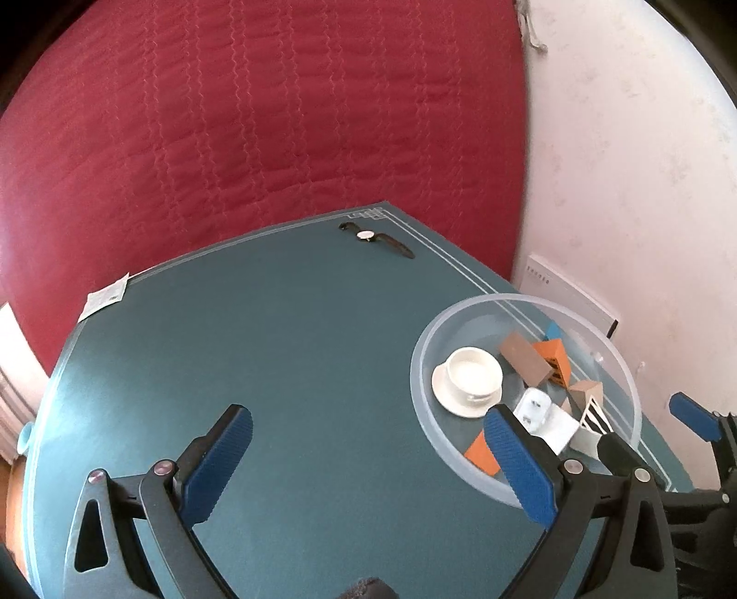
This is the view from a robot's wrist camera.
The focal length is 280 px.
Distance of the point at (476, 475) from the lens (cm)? That's 14.8 centimeters.
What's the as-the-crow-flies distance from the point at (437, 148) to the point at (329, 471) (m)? About 0.706 meters, straight-line.
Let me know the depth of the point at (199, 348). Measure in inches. About 11.6 inches from the camera.
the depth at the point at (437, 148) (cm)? Its depth is about 59.3 centimeters.
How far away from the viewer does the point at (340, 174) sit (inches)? I'd estimate 22.3 inches.
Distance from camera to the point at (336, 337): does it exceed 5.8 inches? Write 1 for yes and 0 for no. 1
